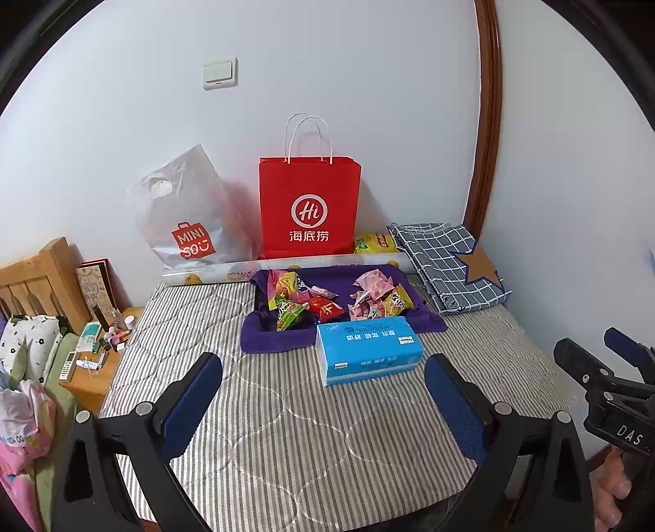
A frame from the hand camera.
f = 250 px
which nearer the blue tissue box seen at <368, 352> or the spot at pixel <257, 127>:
the blue tissue box seen at <368, 352>
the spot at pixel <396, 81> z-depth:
50.2cm
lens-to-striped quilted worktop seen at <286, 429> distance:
29.7cm
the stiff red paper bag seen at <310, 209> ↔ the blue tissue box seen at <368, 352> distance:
36.3cm
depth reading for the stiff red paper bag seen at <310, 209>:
57.1cm
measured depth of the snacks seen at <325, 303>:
46.0cm
